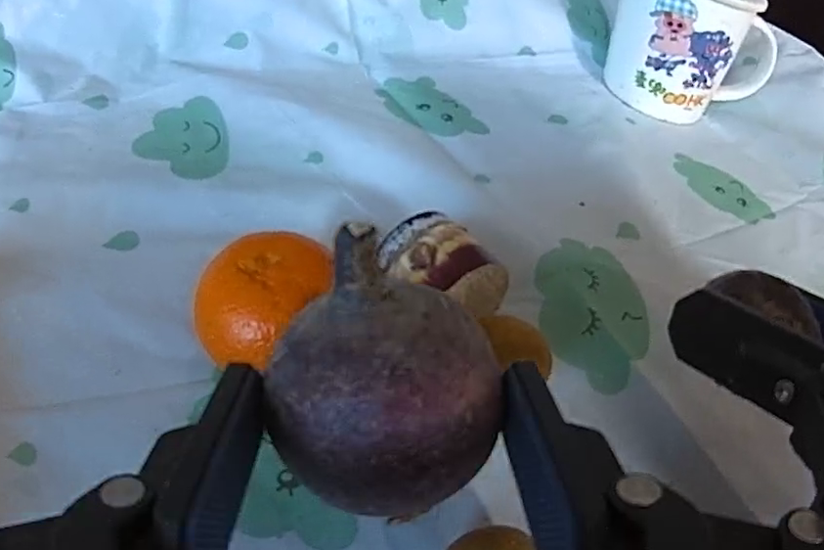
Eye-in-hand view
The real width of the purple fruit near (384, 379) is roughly 4.4 cm.
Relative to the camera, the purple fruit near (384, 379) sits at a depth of 9.8 cm.
